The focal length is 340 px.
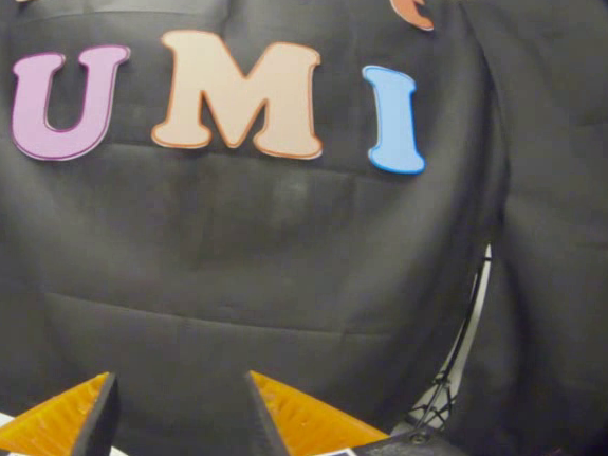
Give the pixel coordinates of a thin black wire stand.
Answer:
(441,385)

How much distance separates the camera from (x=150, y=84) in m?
0.568

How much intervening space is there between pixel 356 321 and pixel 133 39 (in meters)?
0.824

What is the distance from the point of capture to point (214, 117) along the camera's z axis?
1.985 feet

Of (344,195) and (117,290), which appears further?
(344,195)

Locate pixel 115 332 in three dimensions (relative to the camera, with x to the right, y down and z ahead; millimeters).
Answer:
(-333, 229, 531)

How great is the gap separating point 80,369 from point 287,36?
0.914m

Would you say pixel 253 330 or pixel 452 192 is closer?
pixel 253 330

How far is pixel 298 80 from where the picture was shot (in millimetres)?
650

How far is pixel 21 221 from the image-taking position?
0.485 metres

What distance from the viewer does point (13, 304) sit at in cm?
46.7

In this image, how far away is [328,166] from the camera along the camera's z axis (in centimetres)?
66.9

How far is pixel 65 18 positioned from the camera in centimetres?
51.0

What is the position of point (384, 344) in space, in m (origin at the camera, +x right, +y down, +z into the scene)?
(0.195, 0.284, 0.699)

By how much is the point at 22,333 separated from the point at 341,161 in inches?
29.90

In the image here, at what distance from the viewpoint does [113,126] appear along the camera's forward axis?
21.66 inches

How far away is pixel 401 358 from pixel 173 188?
0.655m
